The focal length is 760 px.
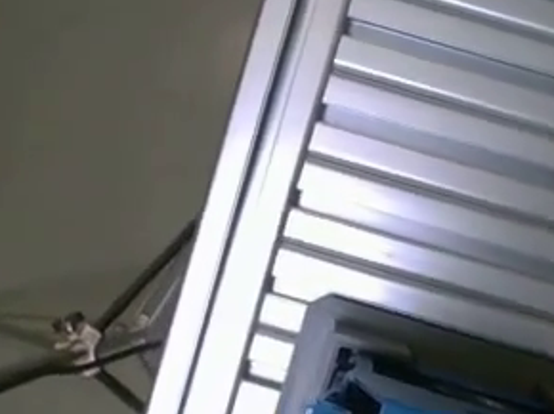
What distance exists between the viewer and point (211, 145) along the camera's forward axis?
1.163m

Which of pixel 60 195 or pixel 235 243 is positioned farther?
pixel 60 195

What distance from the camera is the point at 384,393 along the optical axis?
0.188 m

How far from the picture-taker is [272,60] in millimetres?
354

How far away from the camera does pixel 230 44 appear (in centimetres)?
117.6

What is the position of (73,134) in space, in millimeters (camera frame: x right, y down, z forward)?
(-302, -106, 1194)

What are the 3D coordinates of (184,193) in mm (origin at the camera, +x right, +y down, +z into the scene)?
(-136, -18, 1161)

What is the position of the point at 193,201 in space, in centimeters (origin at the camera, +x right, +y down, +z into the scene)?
(-12.1, -0.7, 115.8)

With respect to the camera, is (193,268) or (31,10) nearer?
(193,268)

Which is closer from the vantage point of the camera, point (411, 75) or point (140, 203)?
point (411, 75)

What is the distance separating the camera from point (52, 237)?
1.181m

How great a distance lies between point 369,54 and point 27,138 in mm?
952

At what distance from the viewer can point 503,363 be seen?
32.4cm

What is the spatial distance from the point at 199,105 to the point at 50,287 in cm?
35.2

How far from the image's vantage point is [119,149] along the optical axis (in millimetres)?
1181

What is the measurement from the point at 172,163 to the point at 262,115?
82.8 centimetres

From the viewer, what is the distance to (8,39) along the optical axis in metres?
1.229

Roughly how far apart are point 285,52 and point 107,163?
2.831ft

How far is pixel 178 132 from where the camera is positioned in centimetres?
117.2

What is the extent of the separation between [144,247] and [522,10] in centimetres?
88.7

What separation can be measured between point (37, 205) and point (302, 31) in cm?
91.6
